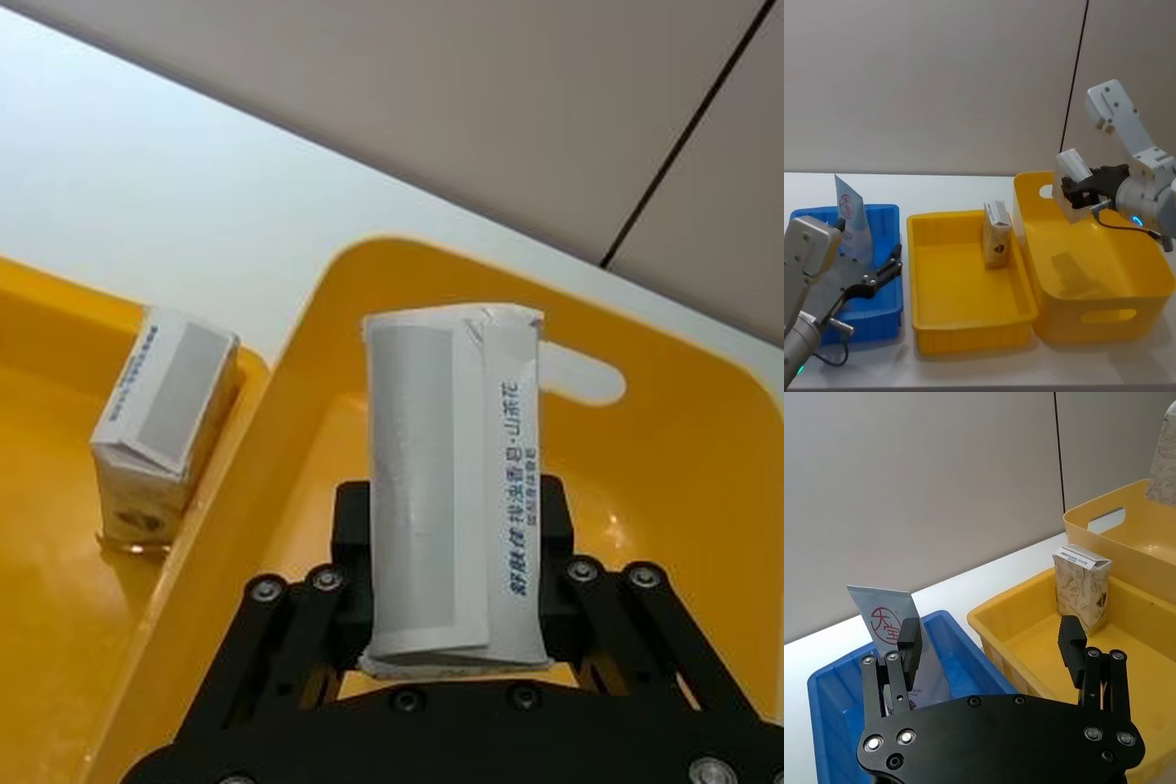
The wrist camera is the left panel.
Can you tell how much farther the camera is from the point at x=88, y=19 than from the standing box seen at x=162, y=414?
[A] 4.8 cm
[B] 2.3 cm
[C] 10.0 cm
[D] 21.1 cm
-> D
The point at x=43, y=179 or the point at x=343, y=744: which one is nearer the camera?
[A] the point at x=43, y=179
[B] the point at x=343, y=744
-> B
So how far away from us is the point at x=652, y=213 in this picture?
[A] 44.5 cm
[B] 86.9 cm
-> A
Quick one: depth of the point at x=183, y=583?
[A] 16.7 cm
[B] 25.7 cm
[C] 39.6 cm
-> B
